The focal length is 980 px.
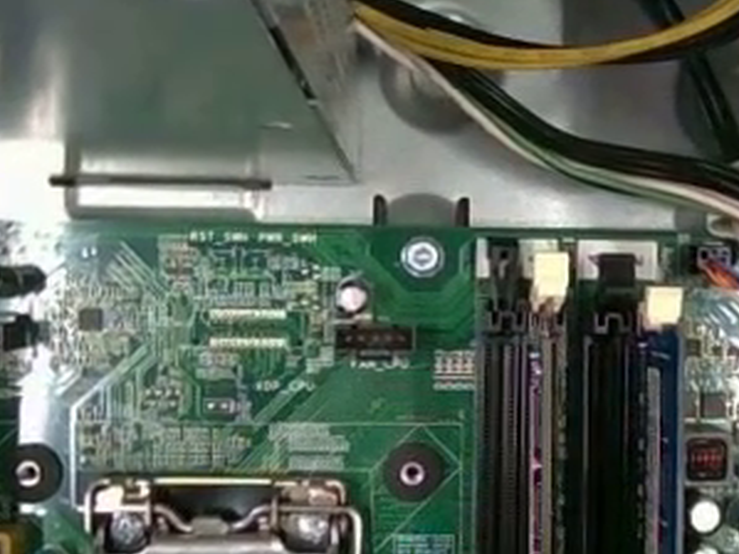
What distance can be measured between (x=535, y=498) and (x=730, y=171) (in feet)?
0.25

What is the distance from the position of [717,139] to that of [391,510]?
0.10 m

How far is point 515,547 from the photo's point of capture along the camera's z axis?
19.2cm

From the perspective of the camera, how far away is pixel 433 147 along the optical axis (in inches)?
8.24

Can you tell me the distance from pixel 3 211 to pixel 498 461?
0.11 metres

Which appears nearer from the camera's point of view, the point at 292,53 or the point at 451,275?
the point at 292,53

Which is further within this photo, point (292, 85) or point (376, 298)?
point (376, 298)

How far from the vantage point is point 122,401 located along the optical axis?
0.660ft

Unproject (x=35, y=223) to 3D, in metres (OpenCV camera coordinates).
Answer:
(-0.065, -0.010, 0.202)

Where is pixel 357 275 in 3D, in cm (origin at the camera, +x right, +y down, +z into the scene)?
(-0.2, 0.0, 20.0)

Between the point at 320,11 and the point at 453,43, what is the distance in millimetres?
60

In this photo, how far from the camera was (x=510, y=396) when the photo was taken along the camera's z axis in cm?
19.4

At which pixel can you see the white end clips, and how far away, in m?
(661, 288), 0.179 m

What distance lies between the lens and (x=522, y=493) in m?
0.19

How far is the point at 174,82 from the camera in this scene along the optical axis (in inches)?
4.20

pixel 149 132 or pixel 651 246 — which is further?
pixel 651 246

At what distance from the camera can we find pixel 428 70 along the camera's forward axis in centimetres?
18.9

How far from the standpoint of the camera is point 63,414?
0.20m
